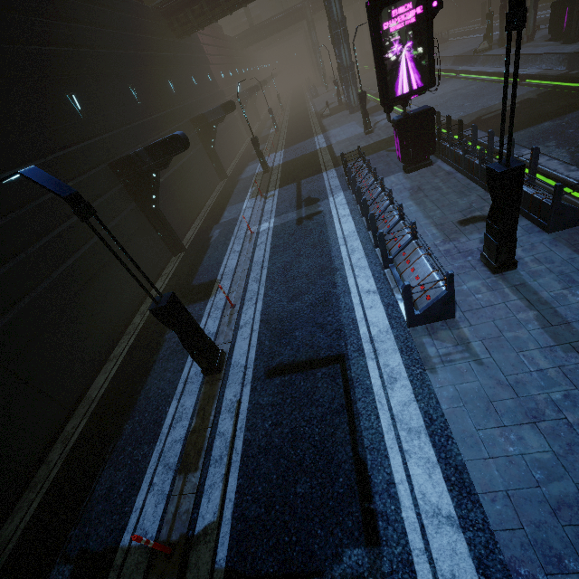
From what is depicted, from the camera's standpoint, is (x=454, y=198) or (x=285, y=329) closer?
(x=285, y=329)

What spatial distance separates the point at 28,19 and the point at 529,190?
58.0ft

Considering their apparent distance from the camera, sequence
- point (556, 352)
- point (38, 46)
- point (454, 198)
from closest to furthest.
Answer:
point (556, 352)
point (454, 198)
point (38, 46)

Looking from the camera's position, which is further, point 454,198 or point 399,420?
point 454,198

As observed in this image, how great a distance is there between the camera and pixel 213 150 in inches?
922

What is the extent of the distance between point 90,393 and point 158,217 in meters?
8.50

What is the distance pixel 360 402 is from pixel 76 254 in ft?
33.8

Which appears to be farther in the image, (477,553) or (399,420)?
(399,420)

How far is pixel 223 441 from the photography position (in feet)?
20.1

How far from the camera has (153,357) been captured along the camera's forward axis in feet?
30.2

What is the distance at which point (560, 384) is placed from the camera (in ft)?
15.6

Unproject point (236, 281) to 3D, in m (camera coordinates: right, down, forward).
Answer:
(-2.00, -0.29, 10.92)

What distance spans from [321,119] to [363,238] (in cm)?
2512

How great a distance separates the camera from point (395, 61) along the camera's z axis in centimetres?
1056

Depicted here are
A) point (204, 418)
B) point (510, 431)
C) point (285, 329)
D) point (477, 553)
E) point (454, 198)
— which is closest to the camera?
point (477, 553)

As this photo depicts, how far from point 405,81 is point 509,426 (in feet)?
39.0

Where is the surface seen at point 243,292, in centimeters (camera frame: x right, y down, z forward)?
(-162, 11, 1026)

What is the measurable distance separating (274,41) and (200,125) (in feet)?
201

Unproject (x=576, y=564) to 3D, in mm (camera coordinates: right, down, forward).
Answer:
(3316, 3169, 3342)

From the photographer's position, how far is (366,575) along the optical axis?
3867 mm

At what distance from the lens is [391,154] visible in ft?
50.3

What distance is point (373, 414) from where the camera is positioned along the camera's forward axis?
5434mm

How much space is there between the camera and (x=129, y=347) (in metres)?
10.1
